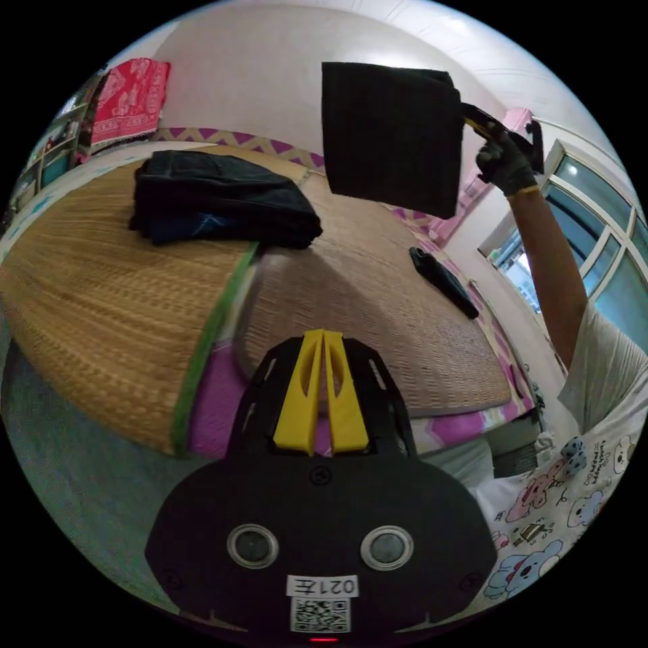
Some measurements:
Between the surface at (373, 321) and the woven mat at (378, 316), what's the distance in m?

0.024 m

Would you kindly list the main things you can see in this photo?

I can see woven mats, dark folded fabric, a black square item held up by a gloved hand, a red cloth, shelves, a window and a black gripper with yellow jaws.

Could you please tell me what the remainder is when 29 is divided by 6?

The remainder is 5.

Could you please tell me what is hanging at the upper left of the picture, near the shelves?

It is a red cloth with a pale pattern on it.

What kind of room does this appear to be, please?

A bedroom, by the look of it.

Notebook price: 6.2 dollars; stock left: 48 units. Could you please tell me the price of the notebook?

6.2 dollars

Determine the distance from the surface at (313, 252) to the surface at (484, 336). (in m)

0.809 m

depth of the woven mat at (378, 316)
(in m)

0.377 m

